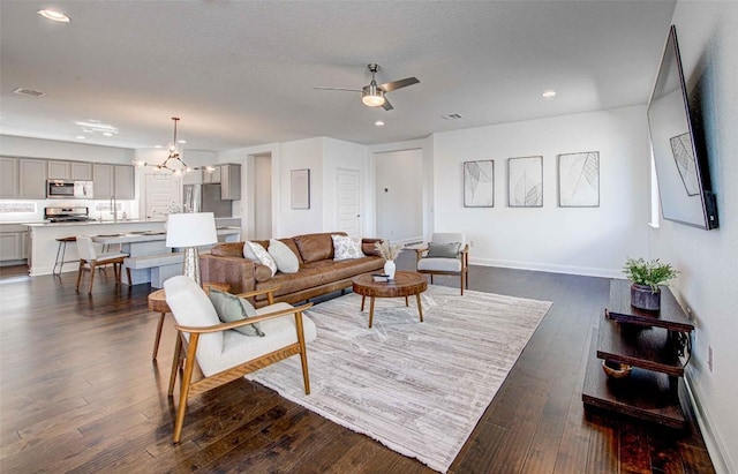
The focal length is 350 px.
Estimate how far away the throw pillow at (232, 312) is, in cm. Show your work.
Edge pixels: (209, 290), (264, 335)
True size ≈ 44.4 cm
Size in pixels = √((264 − 209)² + (335 − 290)²) = 71 px
Distance from the camera = focal length × true size / size in pixels = 350 × 44.4 / 71 = 218.9 cm
